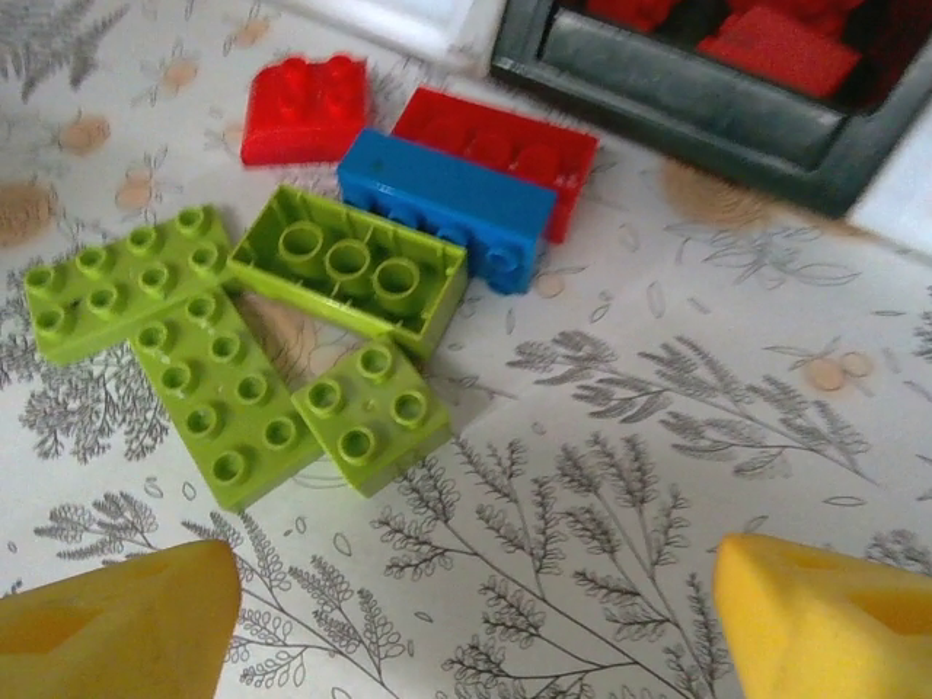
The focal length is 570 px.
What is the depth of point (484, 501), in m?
0.161
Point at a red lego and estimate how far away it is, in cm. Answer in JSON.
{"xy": [306, 115], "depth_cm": 19.3}
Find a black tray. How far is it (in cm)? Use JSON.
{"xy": [709, 115], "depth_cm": 16.6}
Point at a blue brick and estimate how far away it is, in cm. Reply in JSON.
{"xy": [441, 195], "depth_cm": 16.3}
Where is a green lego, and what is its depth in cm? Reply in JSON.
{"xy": [373, 414], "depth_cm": 15.1}
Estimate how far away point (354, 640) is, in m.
0.147
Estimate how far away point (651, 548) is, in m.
0.155
